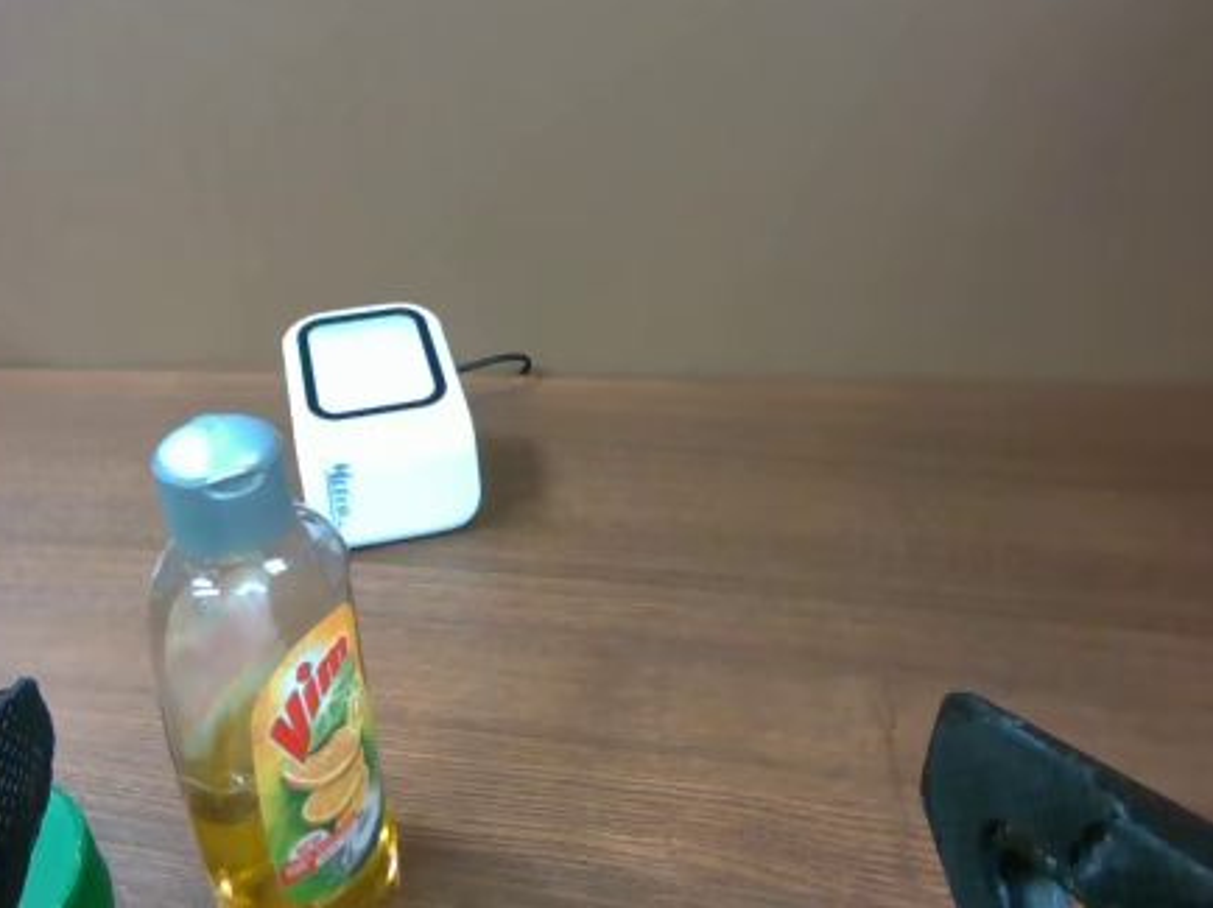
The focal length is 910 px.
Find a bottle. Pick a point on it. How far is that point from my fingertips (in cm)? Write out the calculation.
Where the fingertips would meet: at (486, 735), depth ≈ 9.5 cm
Bottle: at (252, 602), depth ≈ 22.9 cm
Forward = object depth - fingertip depth = 22.9 - 9.5 = 13.4 cm
Right of the fingertips ≈ -5.9 cm
Down from the fingertips ≈ 1.5 cm
Distance = √(forward² + right² + down²) = √(13.4² + (-5.9)² + 1.5²) = 14.7 cm
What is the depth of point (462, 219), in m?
0.607
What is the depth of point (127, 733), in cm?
35.7
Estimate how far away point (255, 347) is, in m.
0.683
